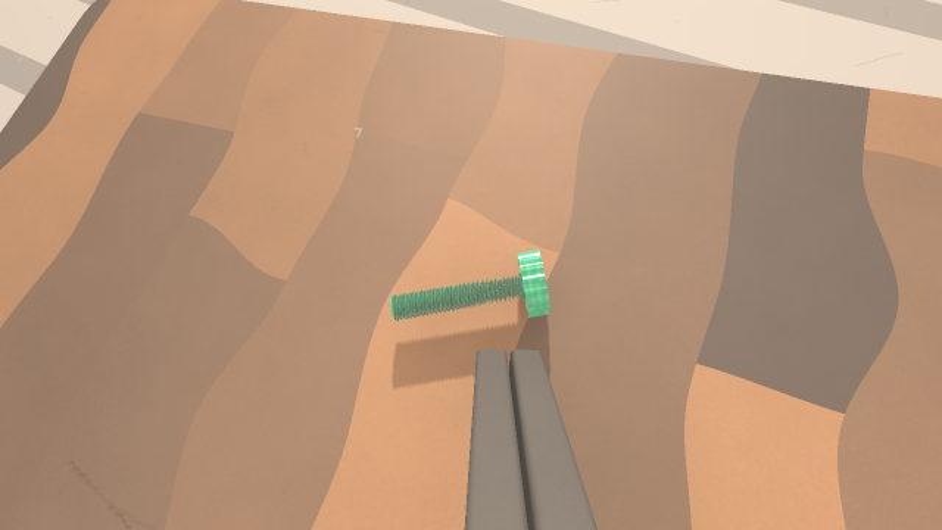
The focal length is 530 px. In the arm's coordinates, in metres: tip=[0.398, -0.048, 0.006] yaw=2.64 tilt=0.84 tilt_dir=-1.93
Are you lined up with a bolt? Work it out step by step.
Bolt: pixel (477, 295)
Where the gripper would land, going straight down: (509, 370)
Gap right in the image ≈ -0.006 m
Gap up in the image ≈ 0.015 m
Image right, in the arm's axes = (cos(yaw), sin(yaw)) = (cos(2.64), sin(2.64)) = (-0.877, 0.481)
Image up, in the arm's axes = (-sin(yaw), cos(yaw)) = (-0.481, -0.877)
Move = gap right × image right + gap up × image up = -0.006 × (-0.877, 0.481) + 0.015 × (-0.481, -0.877) = (-0.002, -0.016) m
Target = tip + move = (0.398, -0.048) + (-0.002, -0.016) = (0.396, -0.064) m
Length of the move = √((-0.002)² + (-0.016)²) = 0.016 m
Lined up (within 0.02 m)? 0.016 < 0.02, so yes
